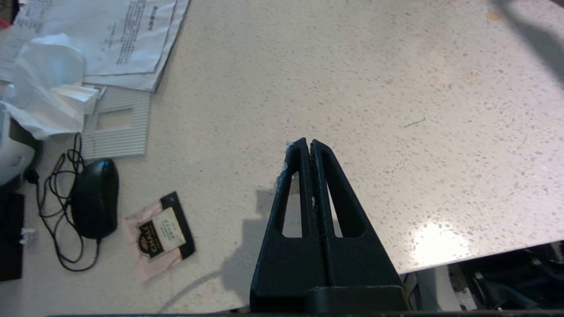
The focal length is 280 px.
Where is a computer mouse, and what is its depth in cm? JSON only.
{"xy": [97, 182], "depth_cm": 41.2}
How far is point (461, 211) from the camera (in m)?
0.295
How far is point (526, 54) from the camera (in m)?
0.305
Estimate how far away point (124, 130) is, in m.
0.443
